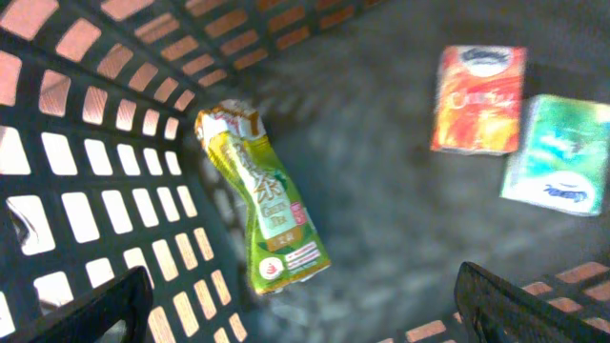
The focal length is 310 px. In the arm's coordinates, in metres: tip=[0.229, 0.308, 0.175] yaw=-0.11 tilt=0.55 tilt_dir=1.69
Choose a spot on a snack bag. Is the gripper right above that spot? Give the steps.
Snack bag: at (287, 252)
Where the gripper would land: (330, 229)
Gap right in the image ≈ -0.024 m
Gap up in the image ≈ -0.009 m
Image right, in the arm's axes = (cos(yaw), sin(yaw)) = (cos(-0.11), sin(-0.11)) = (0.994, -0.110)
Image up, in the arm's axes = (-sin(yaw), cos(yaw)) = (0.110, 0.994)
Move = gap right × image right + gap up × image up = -0.024 × (0.994, -0.110) + (-0.009) × (0.110, 0.994) = (-0.025, -0.006) m
New position = tip + move = (0.229, 0.308) + (-0.025, -0.006) = (0.204, 0.302) m
Length of the move = √((-0.025)² + (-0.006)²) = 0.026 m
Lined up (within 0.02 m)? 0.026 ≥ 0.02, so no
